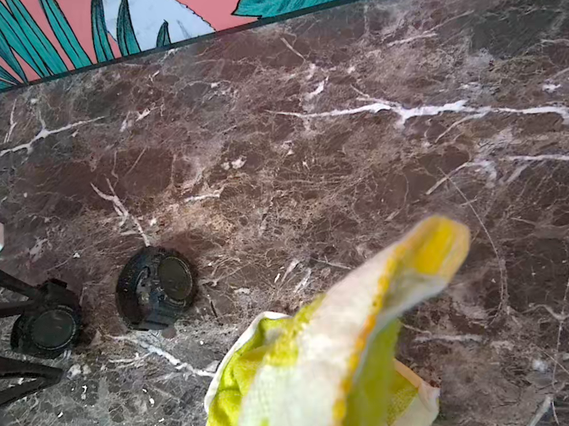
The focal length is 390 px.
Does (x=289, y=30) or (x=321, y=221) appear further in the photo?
(x=289, y=30)

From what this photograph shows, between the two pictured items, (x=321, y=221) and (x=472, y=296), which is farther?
(x=321, y=221)

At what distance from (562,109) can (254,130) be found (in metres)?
0.280

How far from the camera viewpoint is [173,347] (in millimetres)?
357

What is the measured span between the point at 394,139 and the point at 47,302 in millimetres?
359

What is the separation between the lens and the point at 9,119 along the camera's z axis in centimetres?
59.4

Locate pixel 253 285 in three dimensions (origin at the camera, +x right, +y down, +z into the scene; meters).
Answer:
(-0.027, 0.064, 0.355)

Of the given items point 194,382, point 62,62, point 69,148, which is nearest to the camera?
point 194,382

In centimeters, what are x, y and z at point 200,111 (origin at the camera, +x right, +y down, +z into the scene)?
(-9.3, -10.4, 46.9)

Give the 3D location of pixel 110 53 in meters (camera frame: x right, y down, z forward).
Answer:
(-0.240, -0.201, 0.594)

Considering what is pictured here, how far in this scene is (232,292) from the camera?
359 millimetres

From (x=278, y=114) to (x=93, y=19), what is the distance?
30.0 centimetres

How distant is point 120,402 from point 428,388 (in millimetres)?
277

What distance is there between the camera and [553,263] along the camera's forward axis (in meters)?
0.274

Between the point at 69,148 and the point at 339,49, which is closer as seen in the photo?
the point at 339,49

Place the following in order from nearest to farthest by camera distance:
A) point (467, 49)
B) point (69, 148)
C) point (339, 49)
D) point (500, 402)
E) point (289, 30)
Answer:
point (500, 402)
point (467, 49)
point (339, 49)
point (289, 30)
point (69, 148)

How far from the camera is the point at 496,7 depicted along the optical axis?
386 mm

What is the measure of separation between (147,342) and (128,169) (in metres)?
0.197

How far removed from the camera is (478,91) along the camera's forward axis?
14.04 inches

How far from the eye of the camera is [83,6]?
0.540m

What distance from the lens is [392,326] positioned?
8.6 cm

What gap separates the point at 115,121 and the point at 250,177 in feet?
0.706

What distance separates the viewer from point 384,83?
0.395 metres
